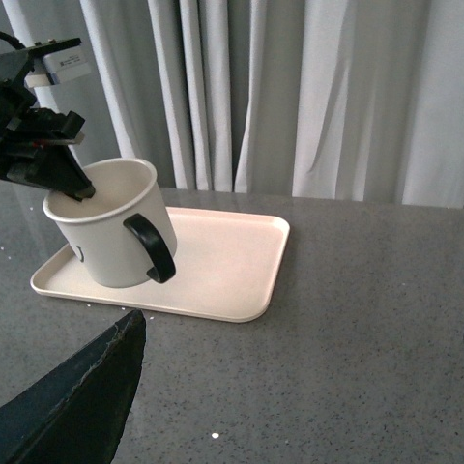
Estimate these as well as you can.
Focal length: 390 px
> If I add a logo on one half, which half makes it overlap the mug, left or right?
left
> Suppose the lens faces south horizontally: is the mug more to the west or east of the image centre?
east
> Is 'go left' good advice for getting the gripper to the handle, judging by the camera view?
yes
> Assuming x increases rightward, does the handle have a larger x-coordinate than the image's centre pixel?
no
